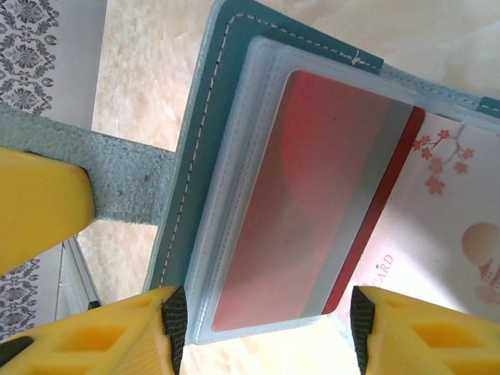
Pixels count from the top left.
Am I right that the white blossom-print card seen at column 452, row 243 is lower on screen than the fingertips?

no

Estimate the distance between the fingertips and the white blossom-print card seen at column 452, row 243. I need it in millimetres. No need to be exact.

60 millimeters

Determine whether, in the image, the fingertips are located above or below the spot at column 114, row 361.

above

